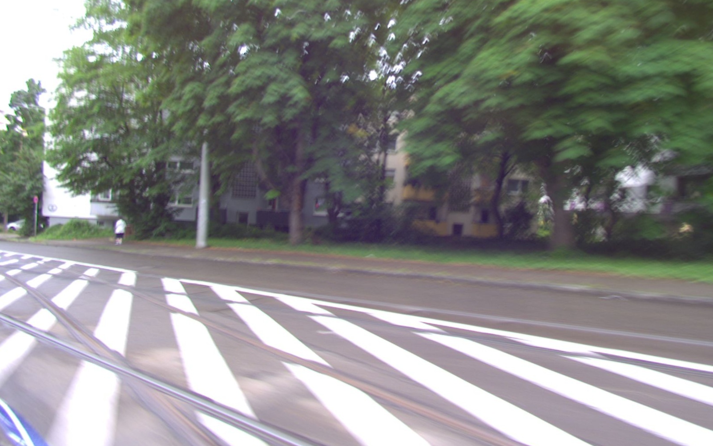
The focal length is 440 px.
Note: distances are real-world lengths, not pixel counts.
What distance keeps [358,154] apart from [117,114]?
1837cm

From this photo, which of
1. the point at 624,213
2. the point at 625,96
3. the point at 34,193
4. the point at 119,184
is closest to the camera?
the point at 625,96

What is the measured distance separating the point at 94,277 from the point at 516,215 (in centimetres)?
2700

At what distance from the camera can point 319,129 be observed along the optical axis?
21.3 meters

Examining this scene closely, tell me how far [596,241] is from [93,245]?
3151 cm

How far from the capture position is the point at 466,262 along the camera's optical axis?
48.3 ft

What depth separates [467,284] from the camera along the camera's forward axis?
11.5 metres

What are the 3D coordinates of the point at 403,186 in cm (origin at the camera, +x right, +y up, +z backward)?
(400, 296, -3713)

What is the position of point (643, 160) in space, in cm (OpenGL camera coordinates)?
(1984, 419, -2979)

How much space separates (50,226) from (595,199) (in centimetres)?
4032

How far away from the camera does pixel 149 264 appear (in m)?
16.8

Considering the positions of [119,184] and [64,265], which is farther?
[119,184]

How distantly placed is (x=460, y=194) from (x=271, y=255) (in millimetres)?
11573

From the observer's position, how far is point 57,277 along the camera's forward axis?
12.2m

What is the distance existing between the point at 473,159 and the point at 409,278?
8.19m

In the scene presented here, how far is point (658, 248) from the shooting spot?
63.4 ft

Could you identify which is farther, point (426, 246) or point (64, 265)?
point (426, 246)

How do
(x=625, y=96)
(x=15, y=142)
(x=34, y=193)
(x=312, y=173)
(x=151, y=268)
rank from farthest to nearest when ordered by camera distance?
(x=15, y=142) > (x=34, y=193) > (x=312, y=173) > (x=151, y=268) > (x=625, y=96)

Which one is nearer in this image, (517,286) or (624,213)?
(517,286)

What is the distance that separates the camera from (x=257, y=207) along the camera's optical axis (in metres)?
36.9

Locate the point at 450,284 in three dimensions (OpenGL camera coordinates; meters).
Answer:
(2.48, -1.56, -11.58)

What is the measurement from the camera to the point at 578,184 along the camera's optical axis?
54.5 ft

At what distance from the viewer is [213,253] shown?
2076 cm
